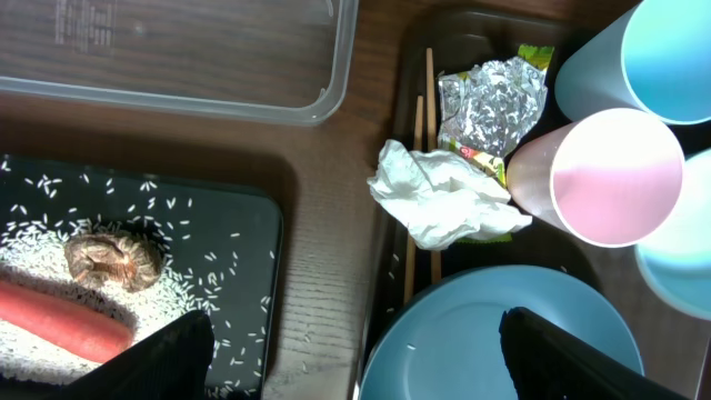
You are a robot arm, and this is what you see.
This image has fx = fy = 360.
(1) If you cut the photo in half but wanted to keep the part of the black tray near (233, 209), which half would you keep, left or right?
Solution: left
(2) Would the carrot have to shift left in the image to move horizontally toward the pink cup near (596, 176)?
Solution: no
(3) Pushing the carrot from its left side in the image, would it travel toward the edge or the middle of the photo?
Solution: the middle
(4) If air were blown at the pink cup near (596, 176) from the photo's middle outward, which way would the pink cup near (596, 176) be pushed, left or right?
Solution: right
